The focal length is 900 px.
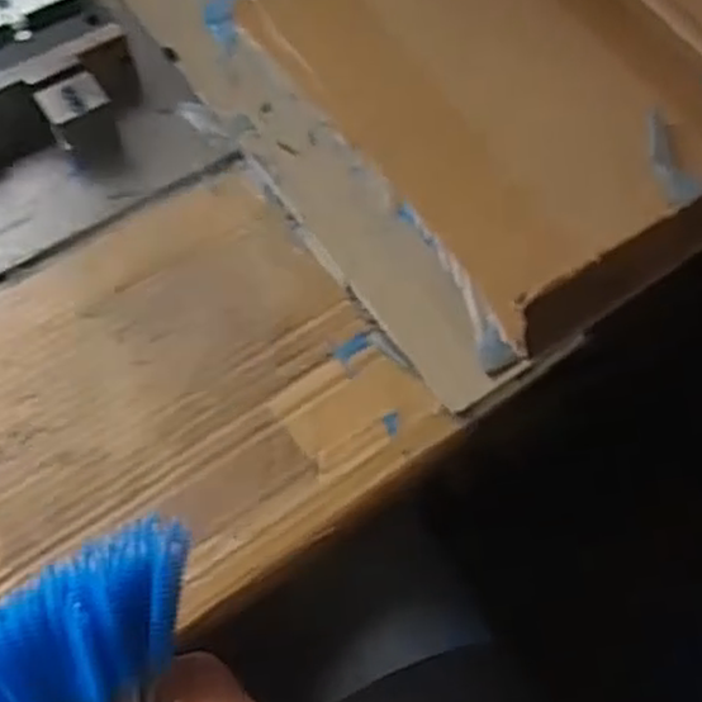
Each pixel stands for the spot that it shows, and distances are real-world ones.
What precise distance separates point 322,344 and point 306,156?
12.2 cm

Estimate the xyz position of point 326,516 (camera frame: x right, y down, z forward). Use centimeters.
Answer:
(-1.2, 8.2, 45.3)

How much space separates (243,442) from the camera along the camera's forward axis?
0.463 m

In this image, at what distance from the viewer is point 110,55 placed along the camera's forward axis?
0.521 metres

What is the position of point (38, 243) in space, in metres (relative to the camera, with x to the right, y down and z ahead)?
(-0.170, -0.059, 0.504)

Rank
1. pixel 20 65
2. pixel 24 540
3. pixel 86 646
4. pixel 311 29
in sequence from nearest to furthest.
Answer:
pixel 86 646, pixel 24 540, pixel 20 65, pixel 311 29

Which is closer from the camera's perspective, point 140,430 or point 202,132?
point 140,430

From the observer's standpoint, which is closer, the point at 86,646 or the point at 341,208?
the point at 86,646

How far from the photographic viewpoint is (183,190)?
523 mm

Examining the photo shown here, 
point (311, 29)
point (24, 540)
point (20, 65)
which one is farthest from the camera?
point (311, 29)

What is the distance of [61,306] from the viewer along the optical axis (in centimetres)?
49.3

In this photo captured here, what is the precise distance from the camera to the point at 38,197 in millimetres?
517

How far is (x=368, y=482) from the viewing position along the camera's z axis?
0.459m

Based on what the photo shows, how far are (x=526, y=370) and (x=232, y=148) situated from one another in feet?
0.710

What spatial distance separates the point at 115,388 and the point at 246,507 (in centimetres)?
9.4

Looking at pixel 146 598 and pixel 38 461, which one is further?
pixel 38 461

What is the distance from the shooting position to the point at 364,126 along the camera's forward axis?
0.554m

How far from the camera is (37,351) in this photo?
0.482 m

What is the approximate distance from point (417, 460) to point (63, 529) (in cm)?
17.6

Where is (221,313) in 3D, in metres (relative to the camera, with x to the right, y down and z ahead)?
(-0.070, -0.020, 0.491)

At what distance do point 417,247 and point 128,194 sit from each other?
0.167 metres

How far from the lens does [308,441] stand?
0.465 meters

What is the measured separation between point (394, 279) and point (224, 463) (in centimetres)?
13.7
